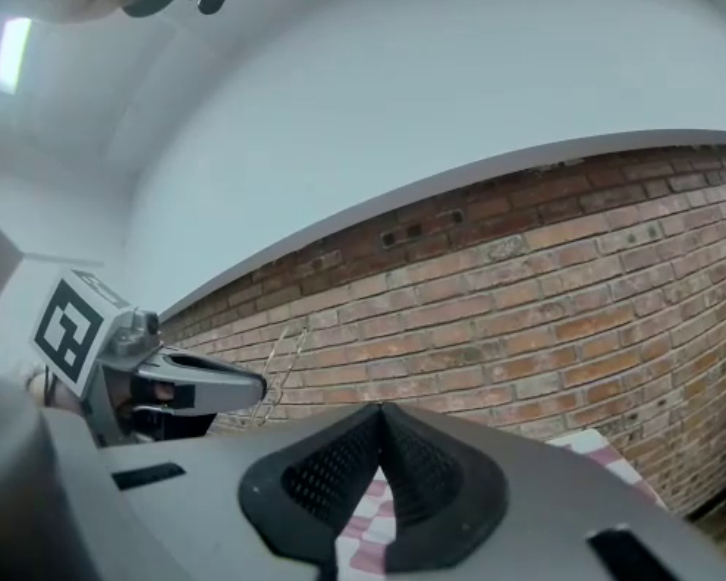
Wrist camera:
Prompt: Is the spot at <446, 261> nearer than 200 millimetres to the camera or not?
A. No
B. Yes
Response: A

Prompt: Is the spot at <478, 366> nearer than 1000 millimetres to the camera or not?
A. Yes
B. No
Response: A

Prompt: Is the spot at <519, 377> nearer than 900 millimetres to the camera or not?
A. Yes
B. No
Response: A

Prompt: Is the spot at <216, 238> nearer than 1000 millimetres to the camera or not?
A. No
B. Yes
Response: B

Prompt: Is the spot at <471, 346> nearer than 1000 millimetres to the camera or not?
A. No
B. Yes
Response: B

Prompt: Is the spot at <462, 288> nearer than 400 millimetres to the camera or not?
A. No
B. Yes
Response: A

